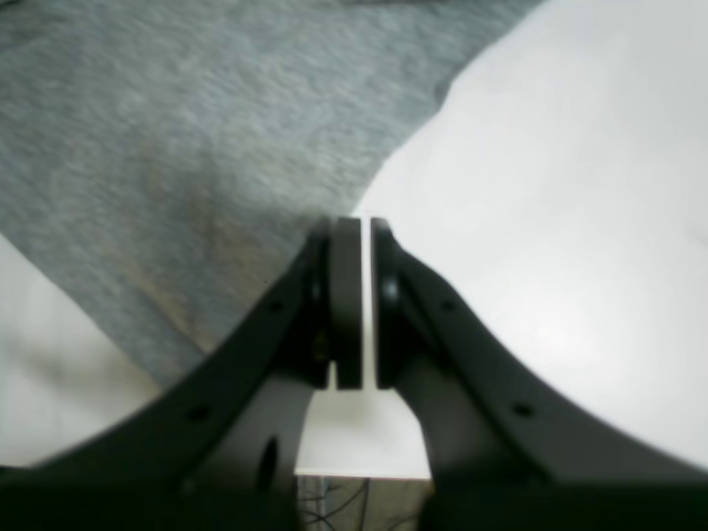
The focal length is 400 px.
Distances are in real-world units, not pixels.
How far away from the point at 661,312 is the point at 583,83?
9.1 cm

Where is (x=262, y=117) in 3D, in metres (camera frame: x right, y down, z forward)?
(-0.038, -0.062, 0.171)

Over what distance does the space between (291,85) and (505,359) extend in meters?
0.15

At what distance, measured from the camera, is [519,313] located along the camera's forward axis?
0.15 meters

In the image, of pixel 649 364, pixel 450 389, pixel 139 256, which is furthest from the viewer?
pixel 139 256

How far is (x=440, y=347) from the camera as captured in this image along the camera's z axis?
0.07m

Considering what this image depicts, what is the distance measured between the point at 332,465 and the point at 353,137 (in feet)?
0.43

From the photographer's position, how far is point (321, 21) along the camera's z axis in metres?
0.17

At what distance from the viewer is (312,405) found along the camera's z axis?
0.16 m

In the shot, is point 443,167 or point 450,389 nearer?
point 450,389

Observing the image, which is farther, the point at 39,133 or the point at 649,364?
the point at 39,133

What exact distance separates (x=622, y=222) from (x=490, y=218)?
4.8 cm

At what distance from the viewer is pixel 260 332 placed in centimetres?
7.6

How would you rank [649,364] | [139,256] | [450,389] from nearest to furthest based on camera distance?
[450,389], [649,364], [139,256]

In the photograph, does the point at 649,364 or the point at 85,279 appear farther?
the point at 85,279

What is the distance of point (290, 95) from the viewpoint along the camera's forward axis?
0.557 feet

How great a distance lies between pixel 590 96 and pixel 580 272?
0.07m

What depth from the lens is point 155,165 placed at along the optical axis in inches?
7.00

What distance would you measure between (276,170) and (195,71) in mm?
58

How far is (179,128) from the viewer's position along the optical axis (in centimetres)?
17.7

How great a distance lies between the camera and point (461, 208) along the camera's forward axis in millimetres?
158

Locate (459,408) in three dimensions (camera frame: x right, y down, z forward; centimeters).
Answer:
(1.7, 2.3, 6.5)

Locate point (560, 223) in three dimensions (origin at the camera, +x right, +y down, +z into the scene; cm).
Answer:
(7.9, -1.6, 15.2)
